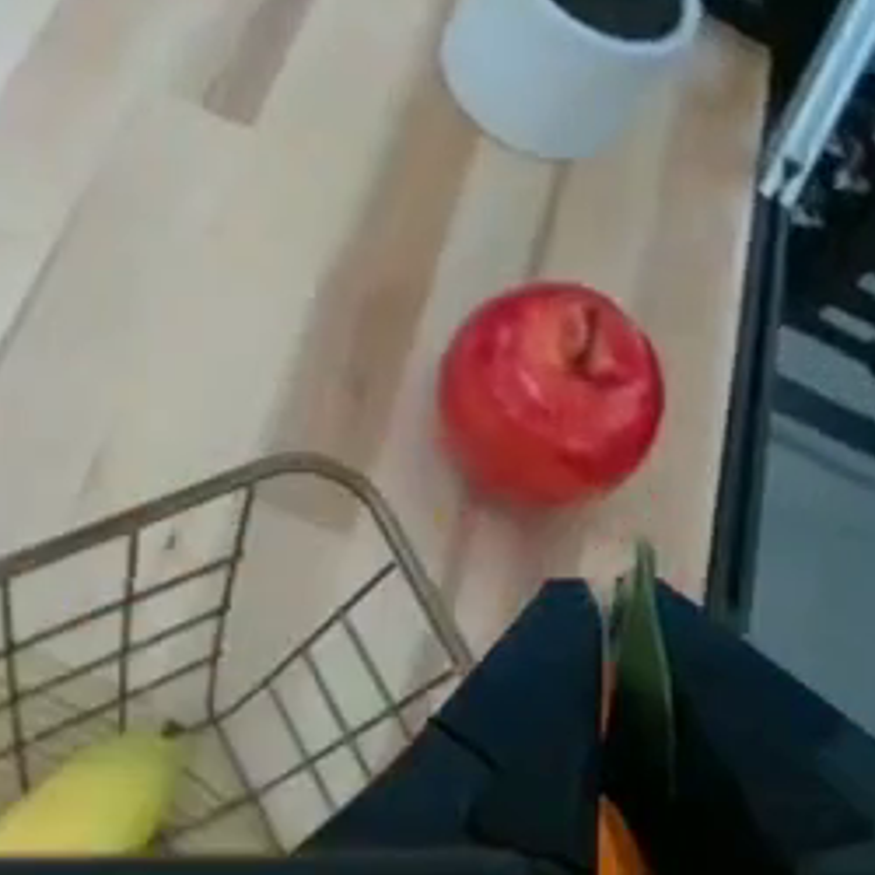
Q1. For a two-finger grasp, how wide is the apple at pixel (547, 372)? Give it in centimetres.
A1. The apple at pixel (547, 372) is roughly 7.8 centimetres across.

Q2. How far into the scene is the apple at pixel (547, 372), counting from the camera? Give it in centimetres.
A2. From where the picture was taken, the apple at pixel (547, 372) is about 38.2 centimetres away.

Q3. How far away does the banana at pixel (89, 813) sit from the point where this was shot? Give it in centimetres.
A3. Relative to the camera, the banana at pixel (89, 813) sits at a depth of 29.5 centimetres.

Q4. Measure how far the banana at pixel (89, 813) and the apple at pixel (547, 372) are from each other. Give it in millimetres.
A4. Straight-line distance, the banana at pixel (89, 813) to the apple at pixel (547, 372): 193 millimetres.

